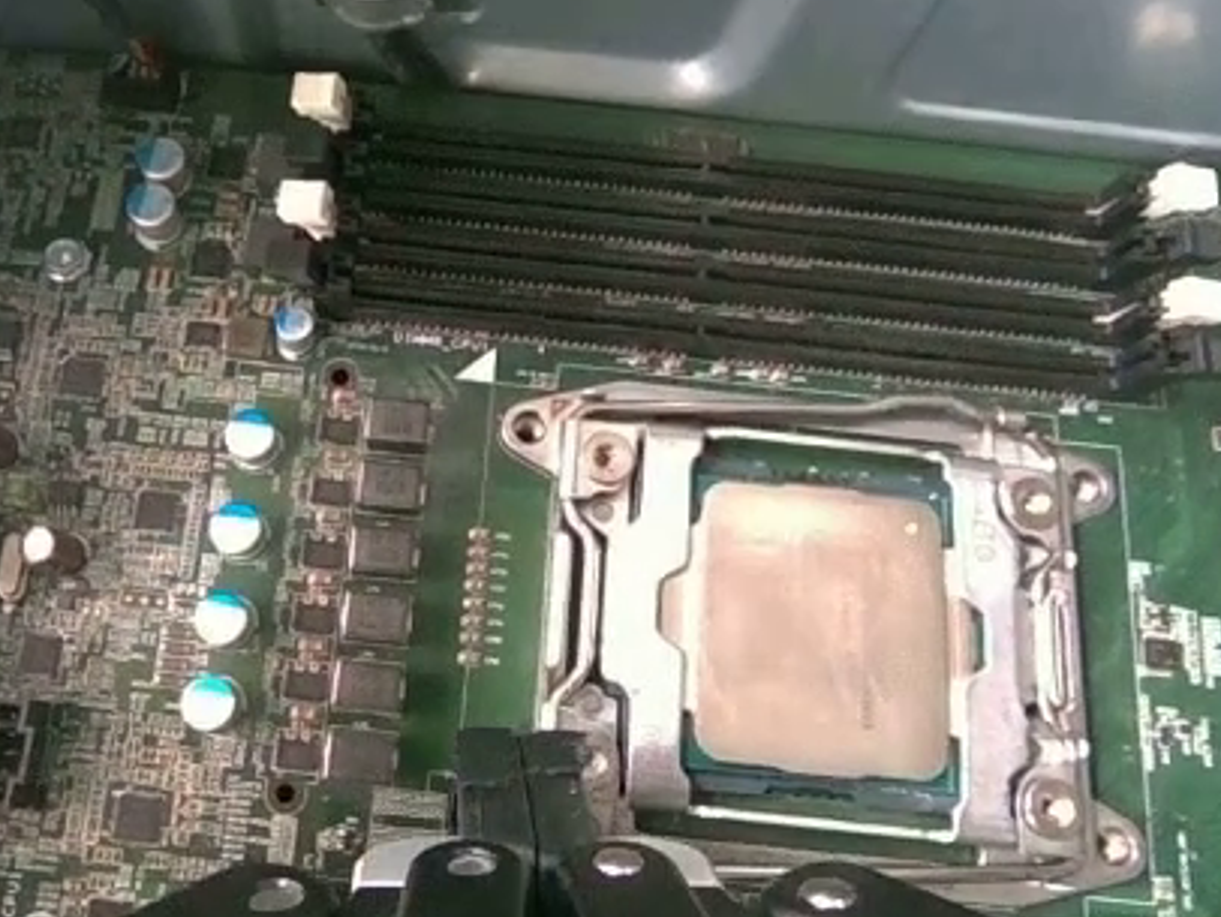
In the real world, how wide is the pale silver cpu? -> 4.4 cm
depth of the cpu cover -> 19.7 cm
what depth is the green motherboard at -> 19.4 cm
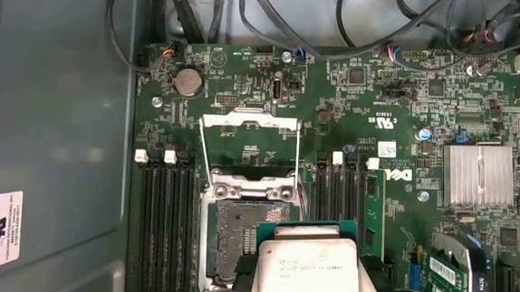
In the real world, how wide is the finned heat sink? -> 4.5 cm
depth of the finned heat sink -> 24.8 cm
what depth is the green motherboard at -> 26.2 cm
